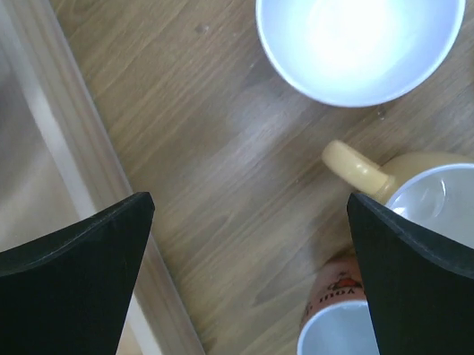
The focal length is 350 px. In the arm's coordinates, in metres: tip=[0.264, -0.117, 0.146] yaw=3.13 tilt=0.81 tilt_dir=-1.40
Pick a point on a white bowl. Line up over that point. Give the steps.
White bowl: pixel (360, 13)
Where the gripper would land: (286, 164)
Offset right in the image: about 0.053 m
Offset up in the image: about 0.109 m
Image right, in the arm's axes = (cos(yaw), sin(yaw)) = (cos(3.13), sin(3.13)) = (-1.000, 0.012)
Image up, in the arm's axes = (-sin(yaw), cos(yaw)) = (-0.012, -1.000)
Move = offset right * image right + offset up * image up = 0.053 * (-1.000, 0.012) + 0.109 * (-0.012, -1.000) = (-0.054, -0.108) m
New position = tip + move = (0.264, -0.117) + (-0.054, -0.108) = (0.210, -0.225) m
Length of the move = sqrt((-0.054)^2 + (-0.108)^2) = 0.121 m
Lined up to begin with (within 0.02 m)? 0.121 >= 0.02, so no
